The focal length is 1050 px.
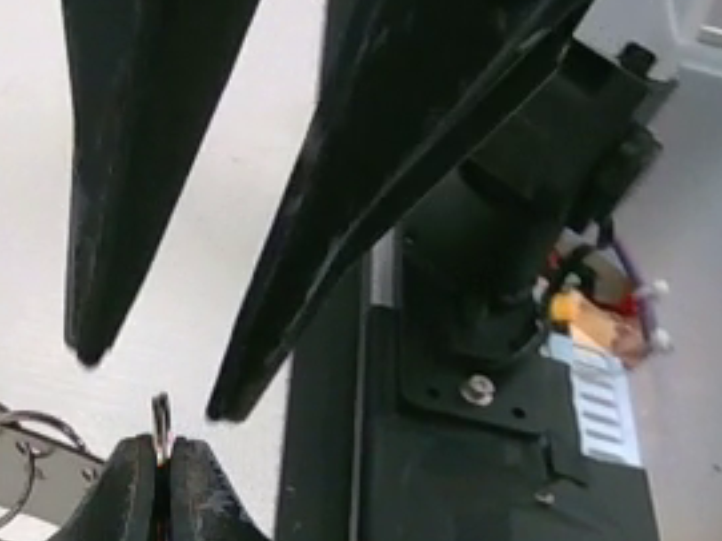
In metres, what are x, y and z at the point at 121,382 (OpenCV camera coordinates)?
(-0.101, 0.047, 0.431)

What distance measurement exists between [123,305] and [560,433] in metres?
0.36

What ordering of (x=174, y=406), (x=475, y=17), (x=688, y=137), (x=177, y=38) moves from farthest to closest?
(x=688, y=137) > (x=174, y=406) > (x=177, y=38) > (x=475, y=17)

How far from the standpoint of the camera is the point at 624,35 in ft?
1.38

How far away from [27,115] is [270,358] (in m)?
0.42

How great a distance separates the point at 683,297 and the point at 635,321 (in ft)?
0.15

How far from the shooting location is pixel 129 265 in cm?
15.2

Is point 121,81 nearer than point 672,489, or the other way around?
point 121,81

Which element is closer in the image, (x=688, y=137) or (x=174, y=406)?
(x=174, y=406)

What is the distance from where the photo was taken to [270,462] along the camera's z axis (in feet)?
1.42

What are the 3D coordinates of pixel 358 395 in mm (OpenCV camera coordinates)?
(-2, 56, 474)

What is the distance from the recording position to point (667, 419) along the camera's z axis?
1.706ft

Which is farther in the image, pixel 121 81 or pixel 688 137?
pixel 688 137

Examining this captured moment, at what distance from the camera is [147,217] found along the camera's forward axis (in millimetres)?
153

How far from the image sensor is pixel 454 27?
0.385 ft

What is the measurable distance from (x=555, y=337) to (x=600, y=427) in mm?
53

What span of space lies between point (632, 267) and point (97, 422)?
1.005 feet

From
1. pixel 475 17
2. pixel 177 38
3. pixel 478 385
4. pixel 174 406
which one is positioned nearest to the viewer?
pixel 475 17

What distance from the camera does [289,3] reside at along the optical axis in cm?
67.4

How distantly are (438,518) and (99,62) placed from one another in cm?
33.6

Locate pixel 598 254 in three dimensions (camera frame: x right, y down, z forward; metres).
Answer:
(0.122, -0.007, 0.582)

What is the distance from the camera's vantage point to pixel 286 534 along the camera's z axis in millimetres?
413

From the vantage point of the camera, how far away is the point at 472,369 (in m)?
0.49
